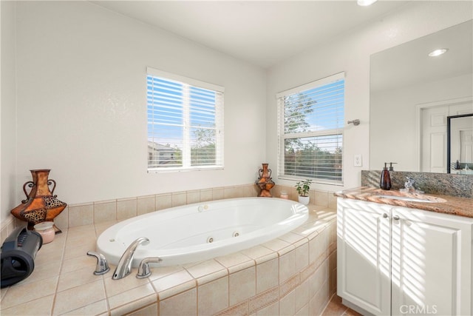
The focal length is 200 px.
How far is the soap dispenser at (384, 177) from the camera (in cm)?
181.2
